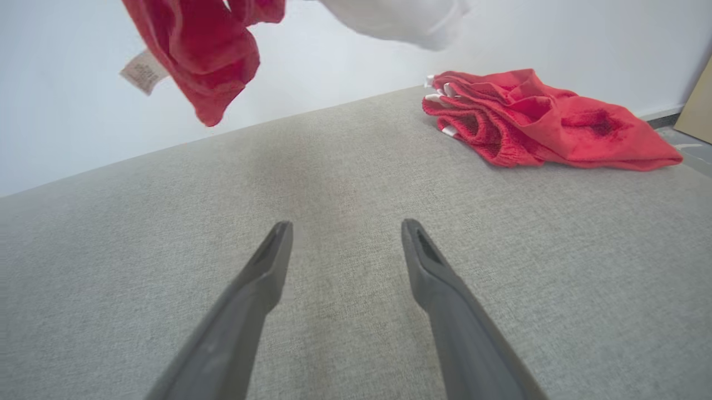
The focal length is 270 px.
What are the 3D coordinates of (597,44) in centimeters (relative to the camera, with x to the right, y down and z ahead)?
(57.5, -41.9, 61.9)

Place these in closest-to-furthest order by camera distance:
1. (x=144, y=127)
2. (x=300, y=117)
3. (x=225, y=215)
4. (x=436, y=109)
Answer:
(x=225, y=215) → (x=436, y=109) → (x=300, y=117) → (x=144, y=127)

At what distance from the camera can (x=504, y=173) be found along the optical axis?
22.2 centimetres

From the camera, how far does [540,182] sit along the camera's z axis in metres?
0.21

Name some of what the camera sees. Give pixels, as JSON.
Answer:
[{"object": "red garment", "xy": [534, 122]}, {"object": "hanging garment", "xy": [206, 45]}]

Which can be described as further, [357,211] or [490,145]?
[490,145]

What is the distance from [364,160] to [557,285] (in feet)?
0.59

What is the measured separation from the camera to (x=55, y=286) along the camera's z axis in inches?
7.73

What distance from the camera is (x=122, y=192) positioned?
0.947ft

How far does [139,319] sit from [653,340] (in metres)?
0.29

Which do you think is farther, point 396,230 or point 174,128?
point 174,128

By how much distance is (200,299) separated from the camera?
0.17m

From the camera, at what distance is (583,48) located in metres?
0.62

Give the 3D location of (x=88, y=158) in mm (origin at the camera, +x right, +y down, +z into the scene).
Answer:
(-570, -130, 552)

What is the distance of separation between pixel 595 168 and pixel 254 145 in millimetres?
345

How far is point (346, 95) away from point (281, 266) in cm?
57.2

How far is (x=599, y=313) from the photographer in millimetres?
141

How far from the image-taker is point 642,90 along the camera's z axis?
71.5 centimetres
